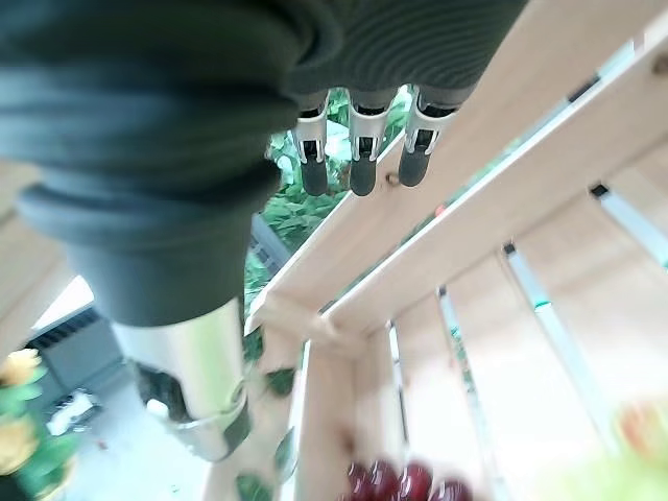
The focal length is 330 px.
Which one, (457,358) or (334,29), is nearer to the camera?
(334,29)

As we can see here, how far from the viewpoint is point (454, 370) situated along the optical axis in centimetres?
30.8

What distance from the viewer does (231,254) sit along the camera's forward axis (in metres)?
0.065

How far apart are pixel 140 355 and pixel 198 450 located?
0.038 metres

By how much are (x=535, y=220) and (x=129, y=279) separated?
330 millimetres

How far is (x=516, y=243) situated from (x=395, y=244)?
110mm

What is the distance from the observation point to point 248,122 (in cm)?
5.2

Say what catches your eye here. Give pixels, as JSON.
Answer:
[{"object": "red grapes", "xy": [402, 486]}]

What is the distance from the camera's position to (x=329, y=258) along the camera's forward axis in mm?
363

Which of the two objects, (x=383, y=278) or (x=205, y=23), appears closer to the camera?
(x=205, y=23)

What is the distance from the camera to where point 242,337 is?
8.5 centimetres

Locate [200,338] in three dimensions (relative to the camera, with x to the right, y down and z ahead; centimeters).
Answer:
(-2.6, 1.6, 7.3)

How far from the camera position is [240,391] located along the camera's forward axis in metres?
0.090

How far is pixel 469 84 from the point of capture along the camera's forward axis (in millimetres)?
99

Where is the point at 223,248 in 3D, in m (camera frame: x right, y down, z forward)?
(-0.018, -0.003, 0.063)

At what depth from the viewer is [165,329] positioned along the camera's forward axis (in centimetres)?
6.8

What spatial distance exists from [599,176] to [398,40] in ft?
0.916

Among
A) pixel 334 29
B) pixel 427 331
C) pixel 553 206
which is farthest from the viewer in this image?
pixel 427 331
